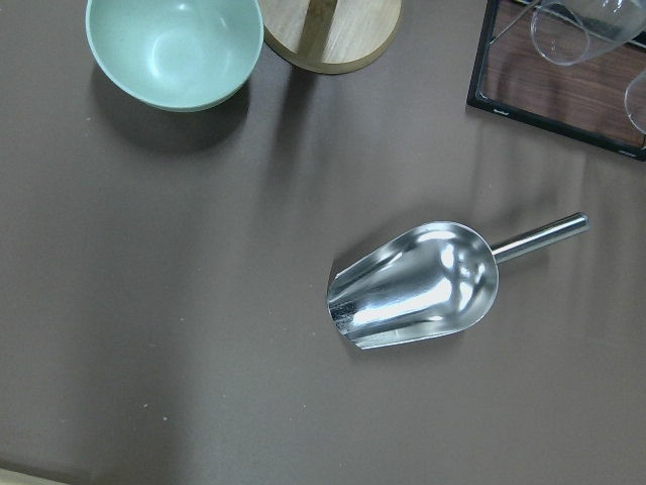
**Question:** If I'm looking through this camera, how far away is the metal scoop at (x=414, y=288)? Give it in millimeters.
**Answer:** 413 mm

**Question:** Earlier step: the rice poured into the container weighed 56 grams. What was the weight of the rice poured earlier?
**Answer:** 56 grams

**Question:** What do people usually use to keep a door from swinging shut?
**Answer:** A doorstop

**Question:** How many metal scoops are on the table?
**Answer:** One scoop

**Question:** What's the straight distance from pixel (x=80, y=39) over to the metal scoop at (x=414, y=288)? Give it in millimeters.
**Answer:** 362 mm

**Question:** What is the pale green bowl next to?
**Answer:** The pale green bowl is next to a round wooden object.

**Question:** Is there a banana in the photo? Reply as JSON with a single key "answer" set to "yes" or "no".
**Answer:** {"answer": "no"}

